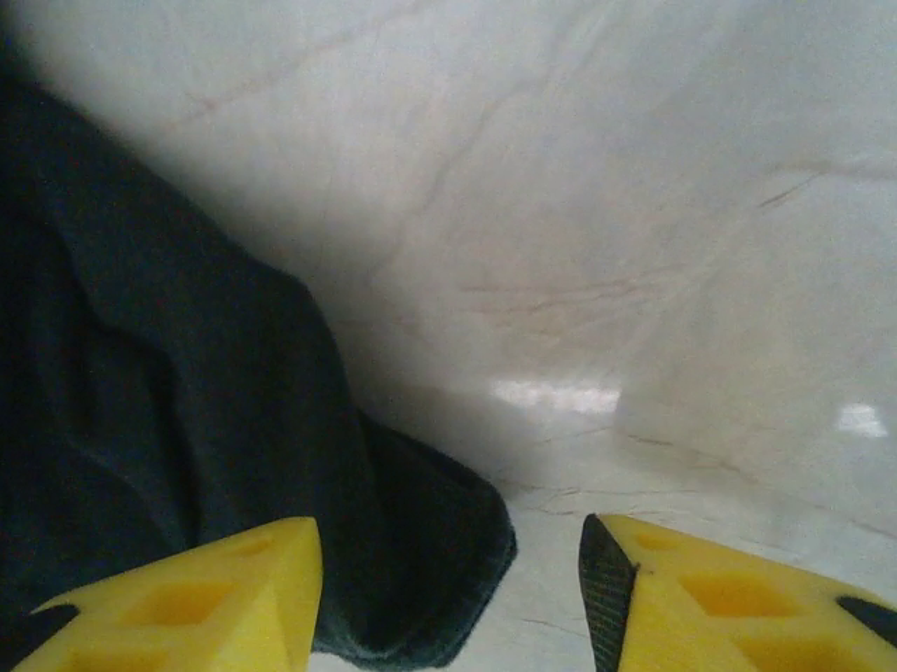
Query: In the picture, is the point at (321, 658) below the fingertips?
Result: Yes.
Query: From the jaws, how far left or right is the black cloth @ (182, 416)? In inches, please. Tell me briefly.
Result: I'd say 2.5in left.
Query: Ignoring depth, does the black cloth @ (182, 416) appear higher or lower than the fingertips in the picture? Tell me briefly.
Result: In the picture, the black cloth @ (182, 416) appears higher than the fingertips.
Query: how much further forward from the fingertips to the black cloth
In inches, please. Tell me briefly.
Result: Close to 1.6in.
